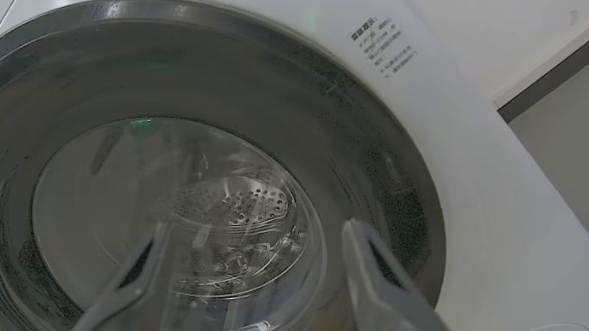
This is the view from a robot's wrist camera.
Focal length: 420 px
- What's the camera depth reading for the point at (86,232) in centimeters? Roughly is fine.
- 45cm
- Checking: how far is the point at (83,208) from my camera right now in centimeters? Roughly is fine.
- 43cm
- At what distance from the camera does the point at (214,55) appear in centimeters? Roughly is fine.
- 32cm
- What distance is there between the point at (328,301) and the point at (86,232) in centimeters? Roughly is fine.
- 28cm
